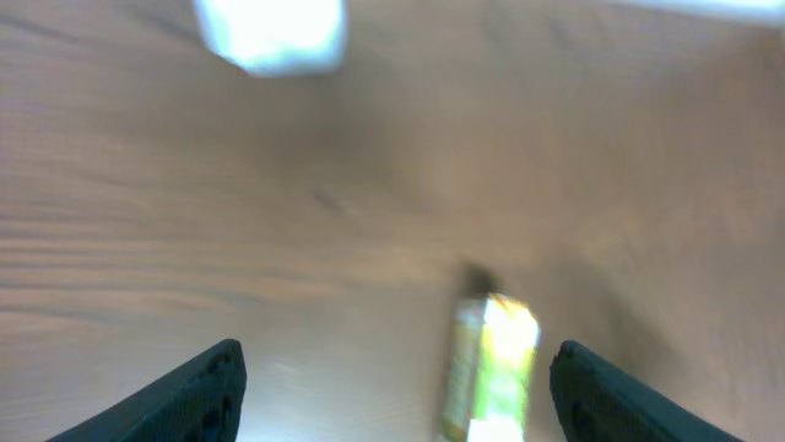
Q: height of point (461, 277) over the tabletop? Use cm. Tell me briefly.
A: Its height is 0.0 cm.
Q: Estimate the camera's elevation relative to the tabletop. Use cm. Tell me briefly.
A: The camera is at 32.2 cm.
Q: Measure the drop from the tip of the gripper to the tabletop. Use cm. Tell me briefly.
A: The drop is 22.6 cm.
